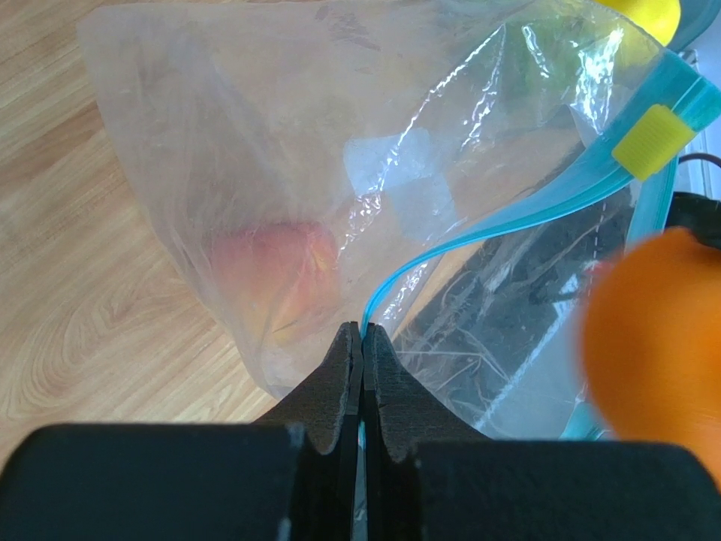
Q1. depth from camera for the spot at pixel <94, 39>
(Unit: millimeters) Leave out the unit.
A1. 259

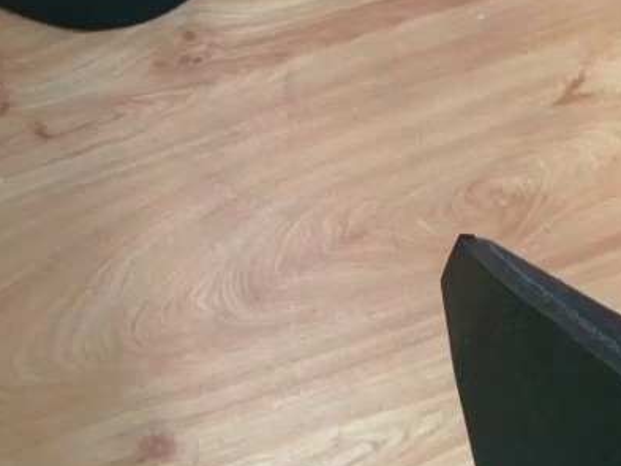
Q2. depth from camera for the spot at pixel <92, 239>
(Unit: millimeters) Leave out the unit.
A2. 430

